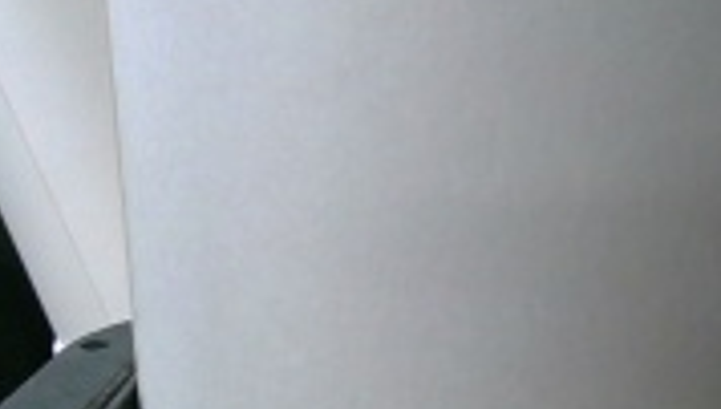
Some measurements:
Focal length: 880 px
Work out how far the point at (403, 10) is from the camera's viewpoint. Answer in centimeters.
roughly 5.5 centimeters
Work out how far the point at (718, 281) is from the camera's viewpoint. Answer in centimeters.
roughly 5.5 centimeters
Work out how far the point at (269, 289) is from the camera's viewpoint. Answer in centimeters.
roughly 6.2 centimeters
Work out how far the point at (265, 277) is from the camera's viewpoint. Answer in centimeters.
roughly 6.2 centimeters
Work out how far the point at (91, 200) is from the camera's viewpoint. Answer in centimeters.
roughly 22.5 centimeters
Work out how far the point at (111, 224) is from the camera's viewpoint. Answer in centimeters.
roughly 22.6 centimeters
